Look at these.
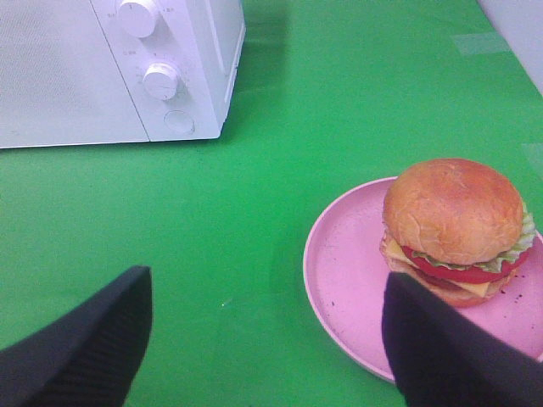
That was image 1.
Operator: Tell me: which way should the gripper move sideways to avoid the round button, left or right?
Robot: right
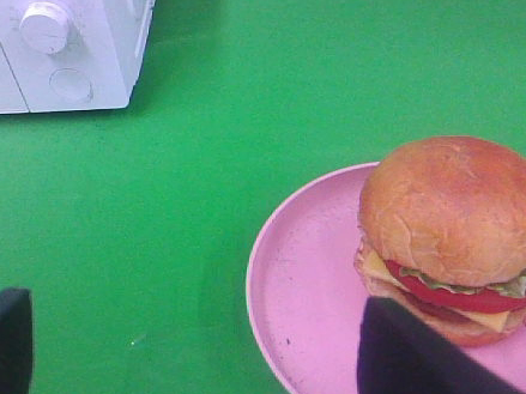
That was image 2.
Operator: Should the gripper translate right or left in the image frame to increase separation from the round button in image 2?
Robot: right
